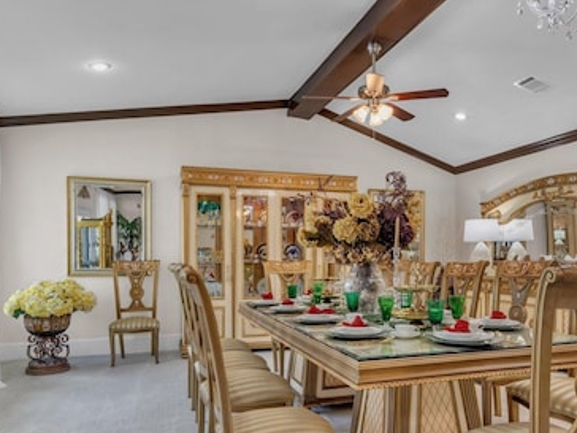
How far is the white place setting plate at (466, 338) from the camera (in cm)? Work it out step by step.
Edges: (431, 337), (493, 339)
True span ≈ 22.8 cm
Span in the image = sqrt((493 - 431)^2 + (339 - 337)^2) = 62 px
Focal length ≈ 500 px
Distance = focal length * true span / span in the image = 500 * 22.8 / 62 = 183.9 cm
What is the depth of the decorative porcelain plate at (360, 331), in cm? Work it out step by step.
Edges: (327, 332), (386, 333)
True span ≈ 23.2 cm
Span in the image = sqrt((386 - 327)^2 + (333 - 332)^2) = 59 px
Distance = focal length * true span / span in the image = 500 * 23.2 / 59 = 196.6 cm
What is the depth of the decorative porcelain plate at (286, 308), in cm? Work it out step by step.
Edges: (269, 308), (308, 307)
True span ≈ 22.1 cm
Span in the image = sqrt((308 - 269)^2 + (308 - 307)^2) = 39 px
Distance = focal length * true span / span in the image = 500 * 22.1 / 39 = 283.3 cm
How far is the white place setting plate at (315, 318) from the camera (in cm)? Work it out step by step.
Edges: (294, 319), (342, 319)
True span ≈ 22.6 cm
Span in the image = 342 - 294 = 48 px
Distance = focal length * true span / span in the image = 500 * 22.6 / 48 = 235.4 cm
